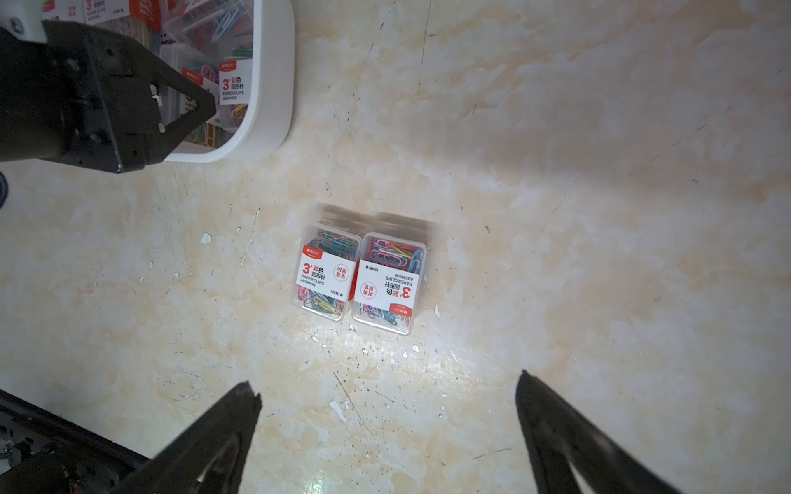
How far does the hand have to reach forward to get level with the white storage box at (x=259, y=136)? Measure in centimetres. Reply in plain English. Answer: 15.6 cm from the fingertips.
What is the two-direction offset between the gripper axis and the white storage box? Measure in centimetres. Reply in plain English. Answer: It needs 9.7 cm to the left and 5.9 cm up.
